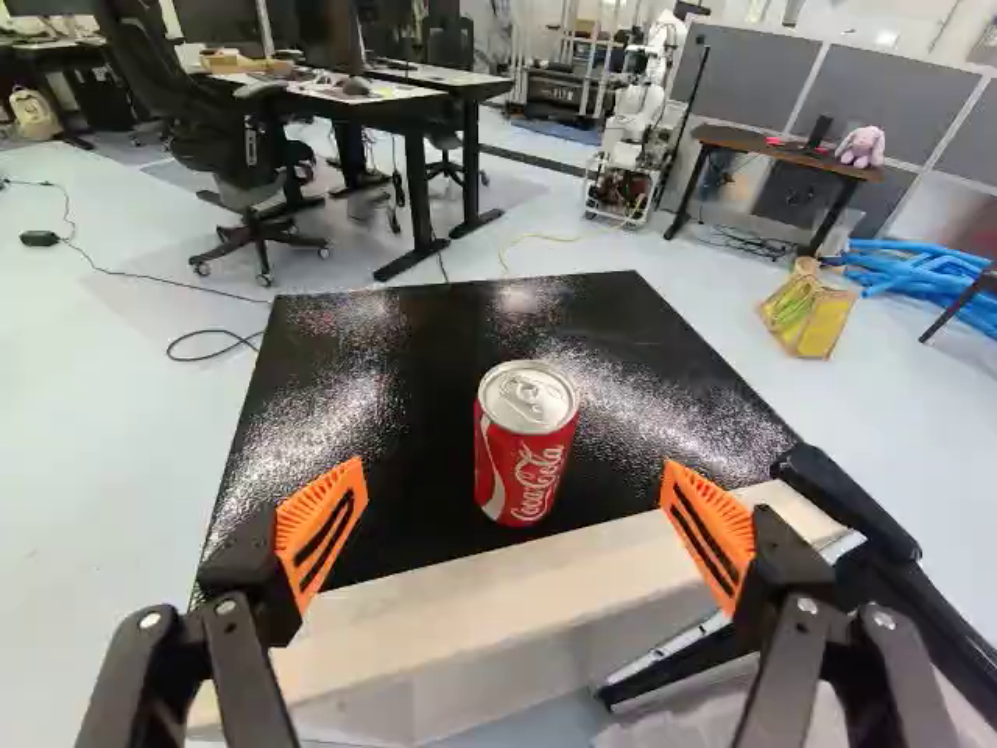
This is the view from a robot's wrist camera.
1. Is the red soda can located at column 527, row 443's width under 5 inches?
yep
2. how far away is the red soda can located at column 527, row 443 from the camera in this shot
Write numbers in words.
eight inches
